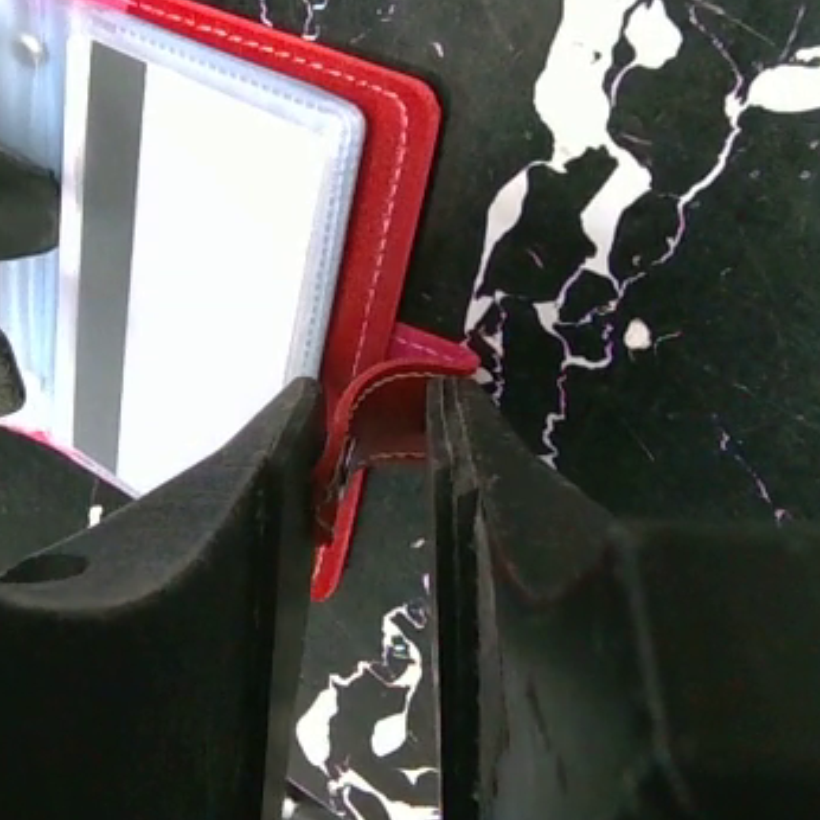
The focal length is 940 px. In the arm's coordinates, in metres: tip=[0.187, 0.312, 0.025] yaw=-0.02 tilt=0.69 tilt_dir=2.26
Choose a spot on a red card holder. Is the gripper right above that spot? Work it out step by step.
Red card holder: at (380, 363)
Where the gripper would land: (375, 393)
Offset right in the image: about -0.001 m
Offset up in the image: about 0.004 m
Image right, in the arm's axes = (cos(yaw), sin(yaw)) = (cos(-0.02), sin(-0.02)) = (1.000, -0.020)
Image up, in the arm's axes = (-sin(yaw), cos(yaw)) = (0.020, 1.000)
Move = offset right * image right + offset up * image up = -0.001 * (1.000, -0.020) + 0.004 * (0.020, 1.000) = (-0.001, 0.004) m
Goal = tip + move = (0.187, 0.312) + (-0.001, 0.004) = (0.186, 0.316) m
Length of the move = sqrt((-0.001)^2 + 0.004^2) = 0.004 m
Lined up (within 0.02 m)? 0.004 < 0.02, so yes
